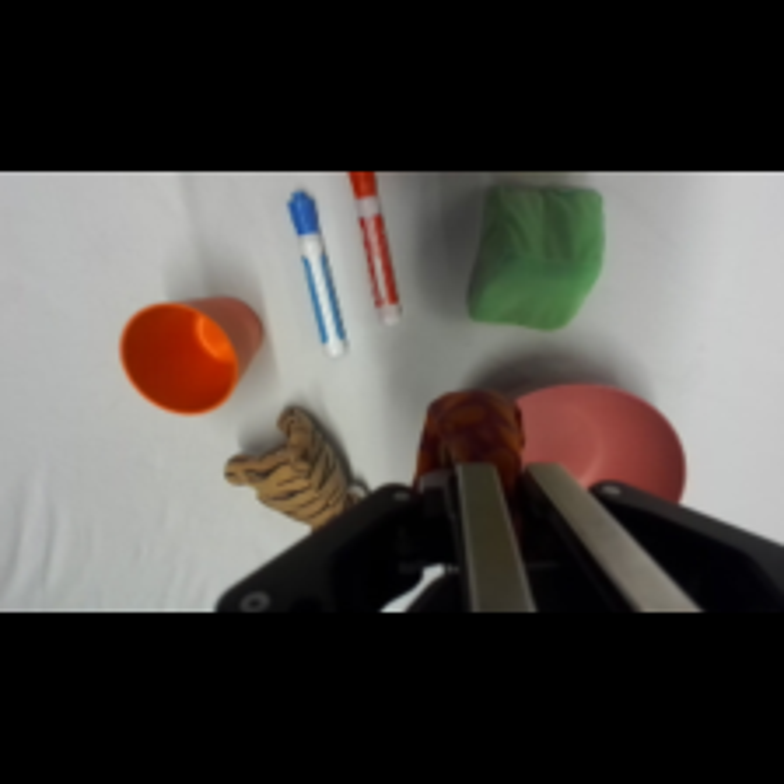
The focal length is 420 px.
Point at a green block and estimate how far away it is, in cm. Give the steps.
Pixel: (544, 250)
Opposite edges: (479, 249), (600, 265)
Span in the image = sqrt((600 - 479)^2 + (265 - 249)^2) = 122 px
Physical span: about 8.1 cm
Distance from the camera = focal length * physical span / span in the image = 420 * 8.1 / 122 = 27.9 cm
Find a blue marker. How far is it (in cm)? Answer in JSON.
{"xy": [302, 208], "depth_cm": 30.2}
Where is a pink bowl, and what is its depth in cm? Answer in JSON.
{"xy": [600, 435], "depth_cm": 36.1}
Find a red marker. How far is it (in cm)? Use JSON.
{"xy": [365, 190], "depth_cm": 29.6}
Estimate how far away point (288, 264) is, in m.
0.330
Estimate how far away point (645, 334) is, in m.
0.335
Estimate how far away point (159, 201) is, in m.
0.318
